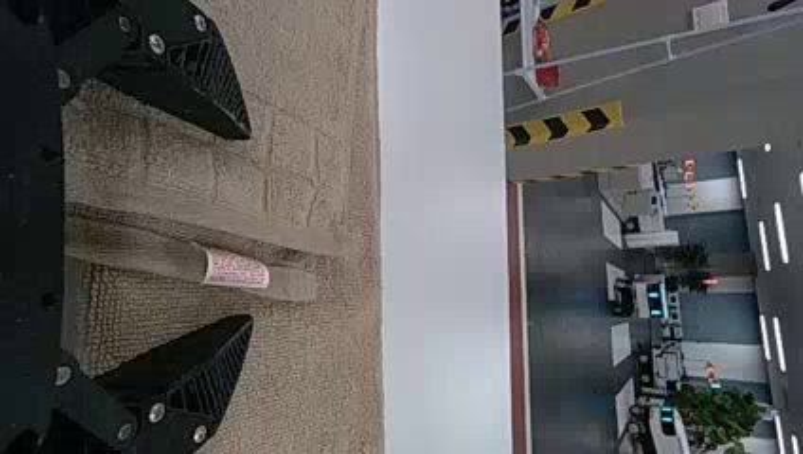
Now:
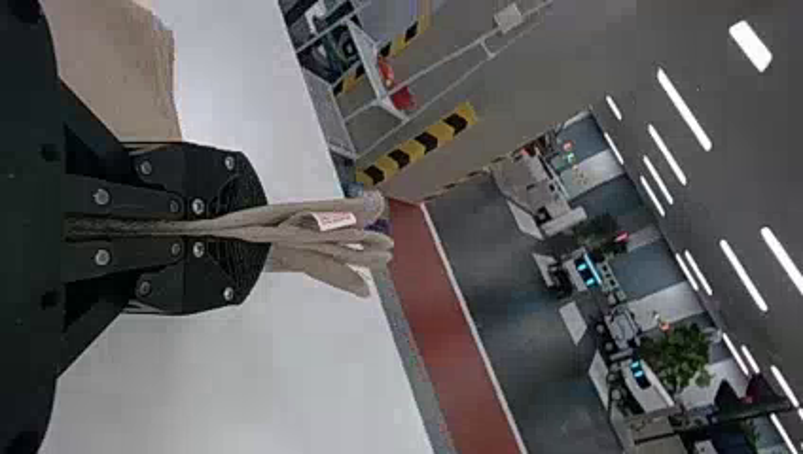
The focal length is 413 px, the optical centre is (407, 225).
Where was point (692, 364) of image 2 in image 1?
[729, 431]
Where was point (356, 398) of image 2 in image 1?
out of view
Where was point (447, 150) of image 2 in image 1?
[573, 143]
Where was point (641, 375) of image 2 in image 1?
[668, 421]
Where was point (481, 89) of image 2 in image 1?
[641, 92]
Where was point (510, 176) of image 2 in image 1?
[614, 178]
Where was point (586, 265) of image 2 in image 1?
[658, 294]
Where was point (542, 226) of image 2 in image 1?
[626, 235]
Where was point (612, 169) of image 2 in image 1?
[729, 200]
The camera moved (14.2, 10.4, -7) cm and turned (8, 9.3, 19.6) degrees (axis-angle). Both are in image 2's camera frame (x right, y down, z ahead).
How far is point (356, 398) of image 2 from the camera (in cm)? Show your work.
Match in image 1: out of view, so can't triangulate
Estimated depth ≈ 41.4 cm
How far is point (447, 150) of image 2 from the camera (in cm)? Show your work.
Match in image 1: (573, 143)
Lens distortion: small
Corrected for the turn = (573, 143) rotated by (-8, -9.3, -19.6) degrees = (473, 167)
Shift in x = 473 − 447 = 26 px
Pixels from centre = 473 − 407 = 66 px
Depth = (focal length × move right − pixels from centre × move ahead) ÷ shift = (413 × 14.2 − 66 × (-7)) ÷ 26 = (5864.6 − (-462)) ÷ 26 = 6326.6 ÷ 26 = 243.3 cm
